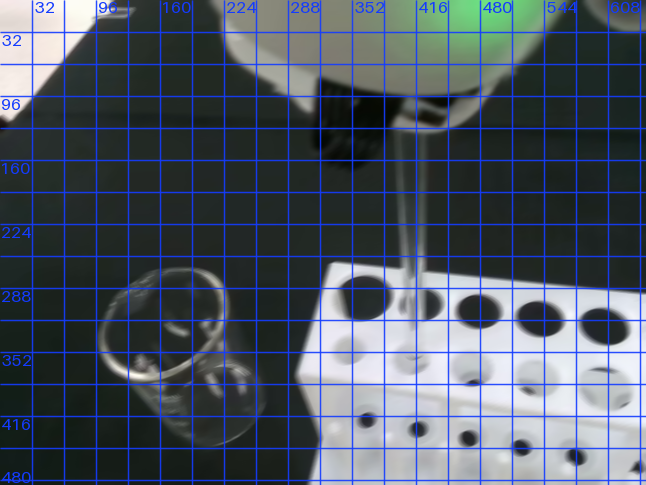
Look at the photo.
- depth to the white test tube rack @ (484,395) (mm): 280
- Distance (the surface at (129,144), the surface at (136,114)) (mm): 44
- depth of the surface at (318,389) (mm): 314
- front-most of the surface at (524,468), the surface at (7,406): surface at (524,468)
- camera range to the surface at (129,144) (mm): 589
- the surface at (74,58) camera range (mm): 707
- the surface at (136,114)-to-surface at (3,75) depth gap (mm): 1525
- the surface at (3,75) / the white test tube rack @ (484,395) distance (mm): 2299
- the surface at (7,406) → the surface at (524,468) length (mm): 335
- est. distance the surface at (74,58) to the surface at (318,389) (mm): 561
